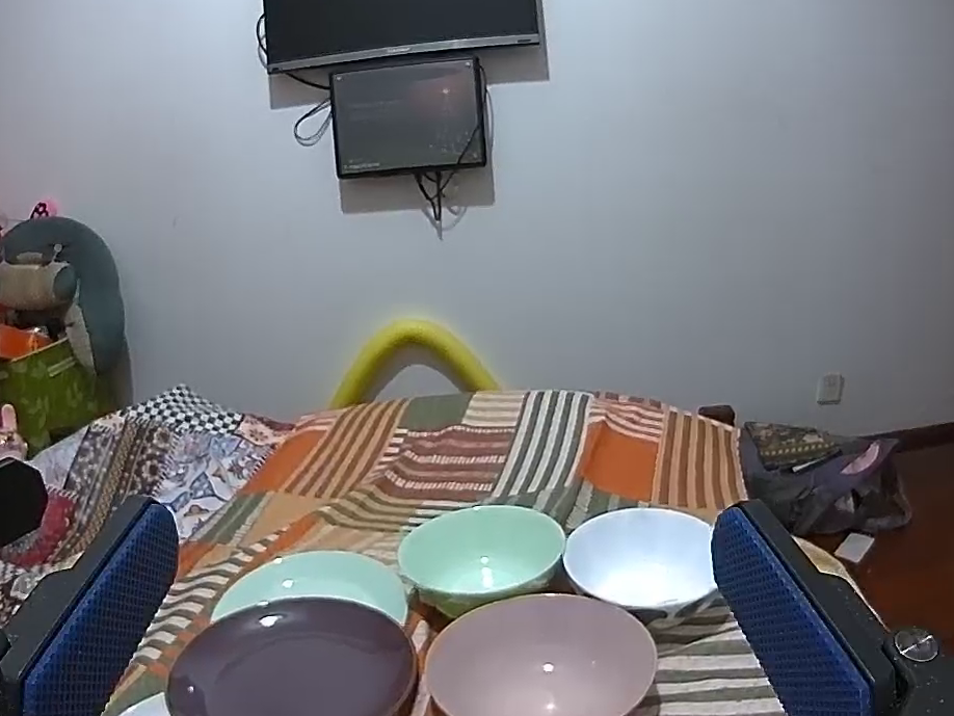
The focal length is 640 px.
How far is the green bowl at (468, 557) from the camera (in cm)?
55.8
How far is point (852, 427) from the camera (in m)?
1.744
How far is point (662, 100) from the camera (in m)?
1.566
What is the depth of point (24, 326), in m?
1.669
